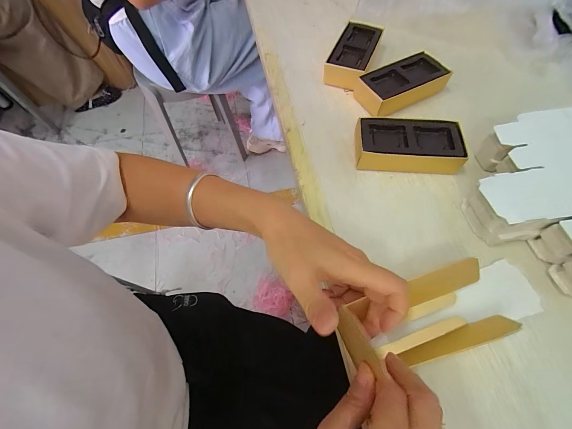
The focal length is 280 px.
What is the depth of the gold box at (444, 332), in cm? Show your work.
Edges: (372, 341), (532, 289)
Actual size ≈ 14.8 cm
Size in the image = √((532 - 372)² + (341 - 289)²) = 168 px
Depth = focal length · actual size / size in the image = 280 · 14.8 / 168 = 24.7 cm
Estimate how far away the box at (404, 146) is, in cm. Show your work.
Edges: (354, 143), (466, 148)
Actual size ≈ 13.1 cm
Size in the image = √((466 - 354)² + (148 - 143)²) = 112 px
Depth = focal length · actual size / size in the image = 280 · 13.1 / 112 = 32.8 cm
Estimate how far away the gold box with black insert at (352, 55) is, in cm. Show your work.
Edges: (365, 23), (336, 86)
Actual size ≈ 10.2 cm
Size in the image = √((365 - 336)² + (86 - 23)²) = 69 px
Depth = focal length · actual size / size in the image = 280 · 10.2 / 69 = 41.4 cm
